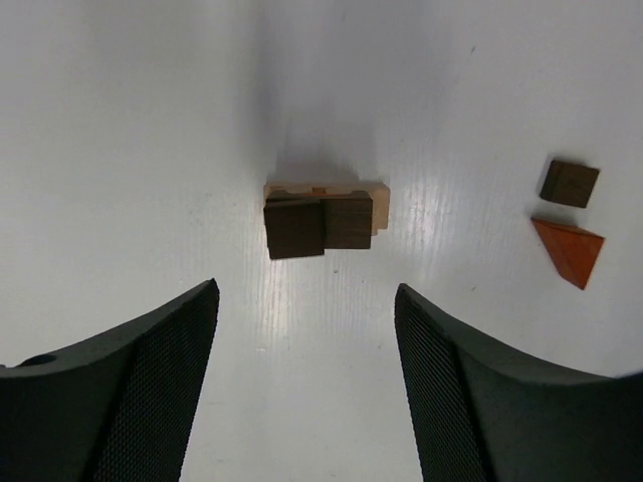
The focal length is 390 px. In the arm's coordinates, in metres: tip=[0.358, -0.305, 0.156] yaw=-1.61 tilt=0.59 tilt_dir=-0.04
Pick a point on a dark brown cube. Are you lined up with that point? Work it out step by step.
Dark brown cube: at (568, 186)
Going straight down, the gripper lands at: (309, 243)
Offset right in the picture ≈ 0.183 m
Offset up in the picture ≈ 0.021 m
Picture right, in the arm's axes = (cos(yaw), sin(yaw)) = (cos(-1.61), sin(-1.61)) = (-0.039, -0.999)
Picture up, in the arm's axes = (-sin(yaw), cos(yaw)) = (0.999, -0.039)
Move = offset right × picture right + offset up × picture up = 0.183 × (-0.039, -0.999) + 0.021 × (0.999, -0.039) = (0.014, -0.184) m
Target = tip + move = (0.358, -0.305) + (0.014, -0.184) = (0.372, -0.489) m
Length of the move = √(0.014² + (-0.184)²) = 0.185 m
Lined up (within 0.02 m)? 0.185 ≥ 0.02, so no
